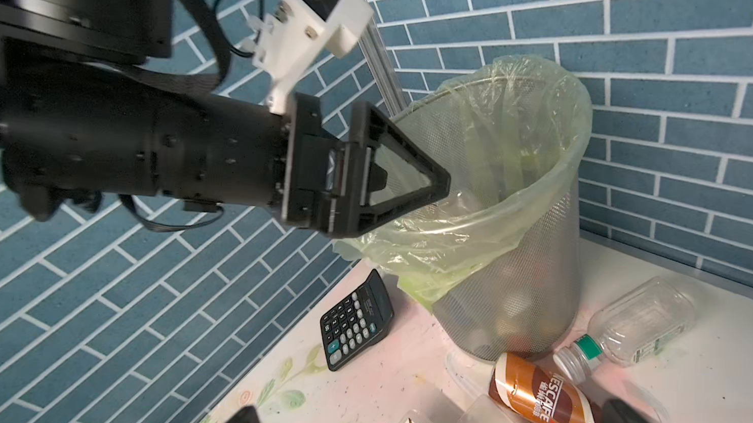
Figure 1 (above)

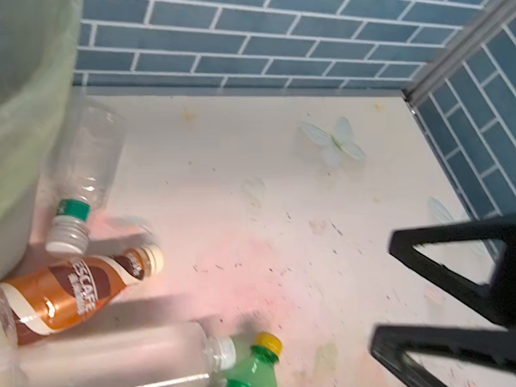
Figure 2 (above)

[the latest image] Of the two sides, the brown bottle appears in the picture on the left.
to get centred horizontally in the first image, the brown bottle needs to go left.
